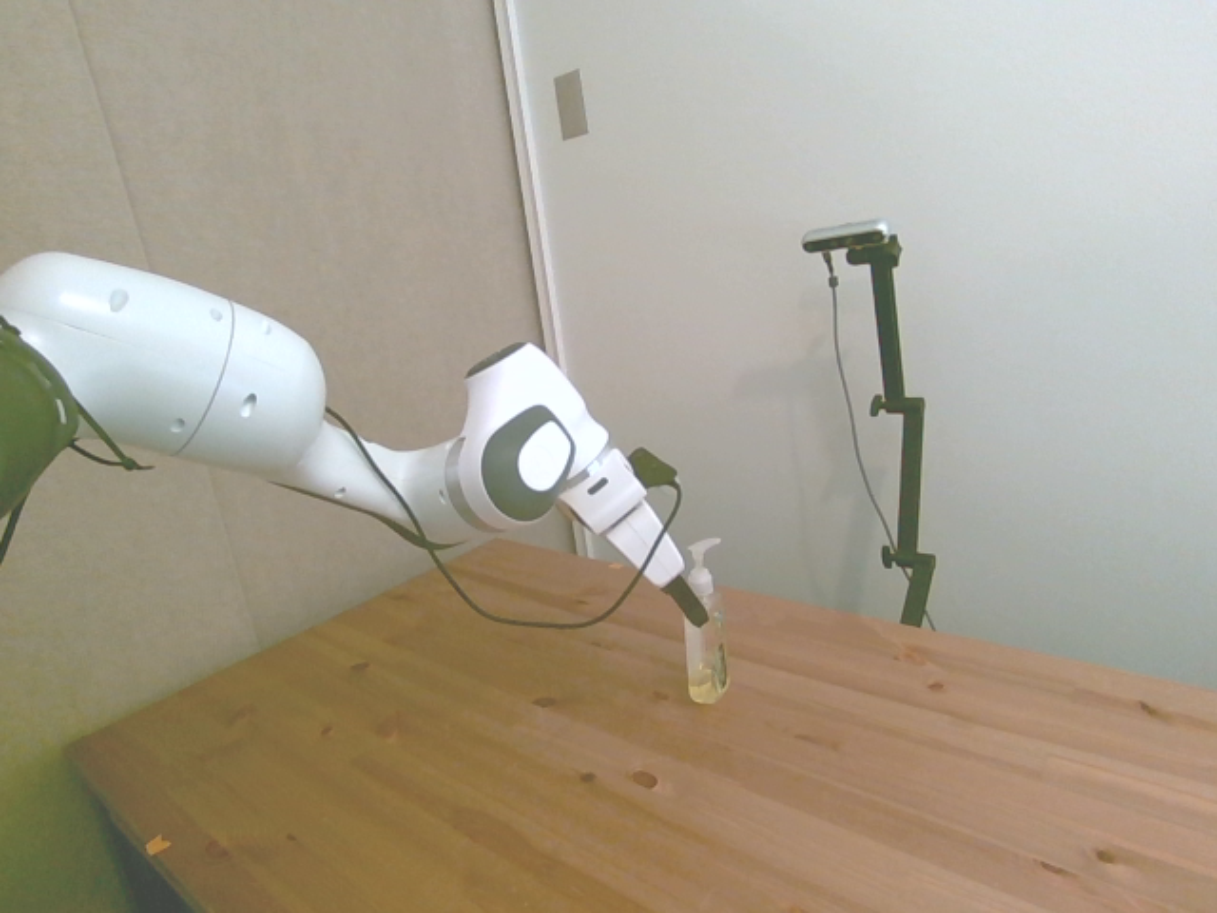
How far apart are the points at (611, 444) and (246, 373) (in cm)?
35.5
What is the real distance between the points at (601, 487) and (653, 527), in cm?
6.1
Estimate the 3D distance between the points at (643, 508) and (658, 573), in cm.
6.3
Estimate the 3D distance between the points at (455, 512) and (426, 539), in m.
0.070
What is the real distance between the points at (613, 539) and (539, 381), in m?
0.160
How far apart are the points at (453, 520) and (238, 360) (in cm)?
24.8
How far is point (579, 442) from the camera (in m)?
0.707
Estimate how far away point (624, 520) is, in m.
0.692
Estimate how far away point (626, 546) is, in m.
0.686
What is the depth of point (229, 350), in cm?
46.7
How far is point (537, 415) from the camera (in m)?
0.653
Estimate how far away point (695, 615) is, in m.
0.780
